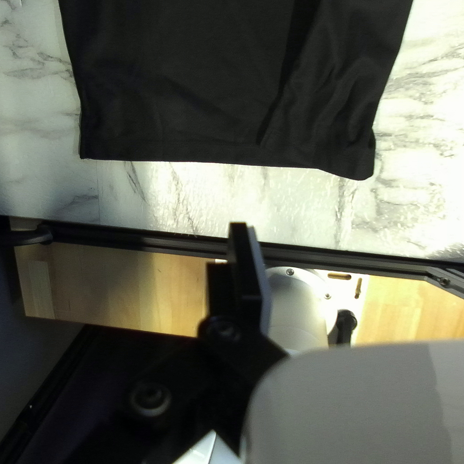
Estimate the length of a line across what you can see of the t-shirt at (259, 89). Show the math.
Real size: about 32.8 cm
Edge pixels: (77, 89), (383, 89)
Apparent size = 383 - 77 = 306 px
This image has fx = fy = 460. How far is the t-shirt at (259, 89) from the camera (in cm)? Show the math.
Distance from the camera = focal length * real size / apparent size = 460 * 32.8 / 306 = 49.3 cm
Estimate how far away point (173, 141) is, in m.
0.534
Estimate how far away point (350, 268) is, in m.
0.548
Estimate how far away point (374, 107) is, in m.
0.476
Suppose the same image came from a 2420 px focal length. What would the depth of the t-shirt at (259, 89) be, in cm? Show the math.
Distance from the camera = focal length * real size / apparent size = 2420 * 32.8 / 306 = 259.4 cm
